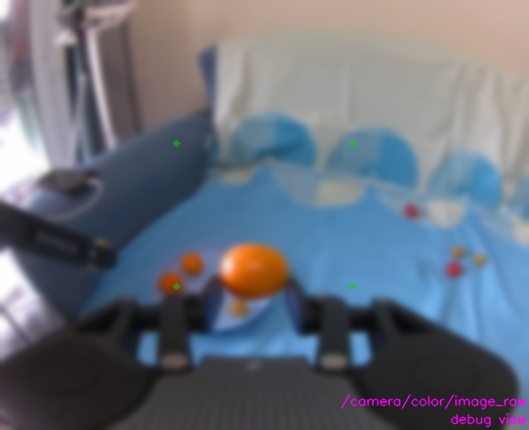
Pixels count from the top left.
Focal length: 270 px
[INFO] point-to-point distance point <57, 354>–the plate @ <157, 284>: 38.3 centimetres
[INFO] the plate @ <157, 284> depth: 40.3 centimetres
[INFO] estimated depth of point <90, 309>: 36.4 centimetres
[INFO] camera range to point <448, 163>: 61.5 centimetres
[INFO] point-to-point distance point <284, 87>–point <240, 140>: 19.3 centimetres
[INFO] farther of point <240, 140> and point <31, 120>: point <31, 120>
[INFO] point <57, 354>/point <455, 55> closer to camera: point <57, 354>
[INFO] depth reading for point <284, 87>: 68.5 centimetres
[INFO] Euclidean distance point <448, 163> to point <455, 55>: 31.4 centimetres
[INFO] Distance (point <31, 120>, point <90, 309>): 200.4 centimetres
